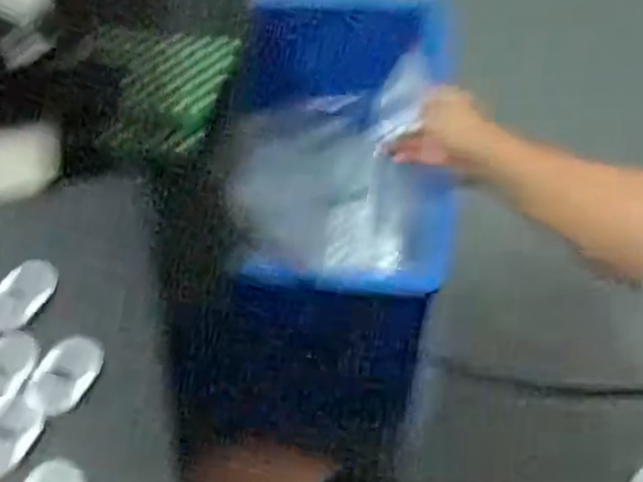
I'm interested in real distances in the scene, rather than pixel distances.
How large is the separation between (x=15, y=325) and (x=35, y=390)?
3.9cm

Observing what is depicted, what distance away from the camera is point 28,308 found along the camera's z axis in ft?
1.26

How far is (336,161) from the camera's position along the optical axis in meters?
0.91

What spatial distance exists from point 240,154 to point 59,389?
52.5 cm

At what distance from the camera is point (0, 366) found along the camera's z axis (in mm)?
367

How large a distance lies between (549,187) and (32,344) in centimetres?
36.7

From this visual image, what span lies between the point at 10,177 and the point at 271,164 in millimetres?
459

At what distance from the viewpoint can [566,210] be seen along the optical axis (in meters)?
0.55

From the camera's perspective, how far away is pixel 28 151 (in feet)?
1.47

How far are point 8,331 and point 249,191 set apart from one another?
1.721ft

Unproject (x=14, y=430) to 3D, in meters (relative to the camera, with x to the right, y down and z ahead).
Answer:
(-0.140, 0.086, 0.349)

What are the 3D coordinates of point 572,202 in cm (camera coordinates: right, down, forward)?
(16.8, -2.8, 54.6)

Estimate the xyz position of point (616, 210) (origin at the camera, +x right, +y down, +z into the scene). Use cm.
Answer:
(18.7, -2.1, 52.0)

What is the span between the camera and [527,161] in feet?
1.89

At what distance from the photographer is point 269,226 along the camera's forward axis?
91.3cm

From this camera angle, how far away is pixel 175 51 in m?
0.79

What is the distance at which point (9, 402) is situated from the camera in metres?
0.36
